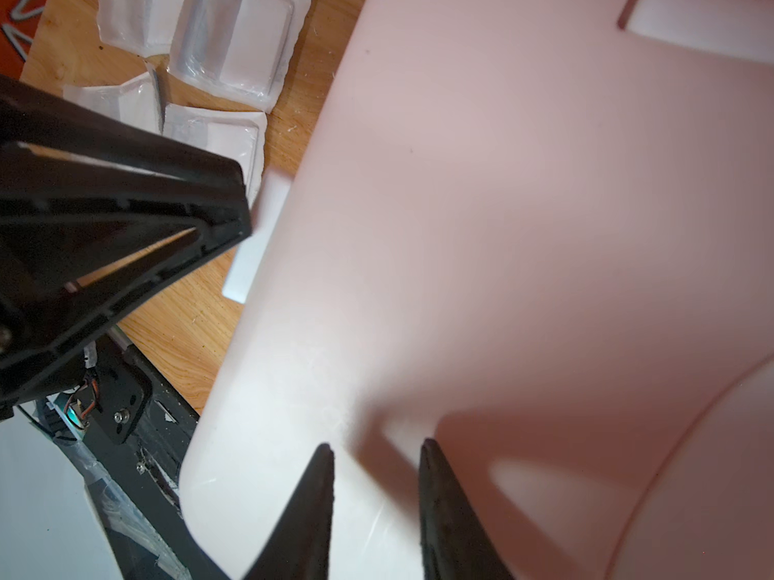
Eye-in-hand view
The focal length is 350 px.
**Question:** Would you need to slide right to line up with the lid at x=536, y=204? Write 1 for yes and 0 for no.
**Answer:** 1

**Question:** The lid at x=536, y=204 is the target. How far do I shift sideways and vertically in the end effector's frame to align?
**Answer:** 1.6 in to the right; 2.4 in up.

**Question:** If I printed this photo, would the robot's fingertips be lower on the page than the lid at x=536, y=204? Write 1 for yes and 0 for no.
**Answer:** 1.

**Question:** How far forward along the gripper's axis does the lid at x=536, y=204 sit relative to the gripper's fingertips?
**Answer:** About 1.0 in.

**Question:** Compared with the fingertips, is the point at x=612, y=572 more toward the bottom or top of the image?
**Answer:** Bottom.

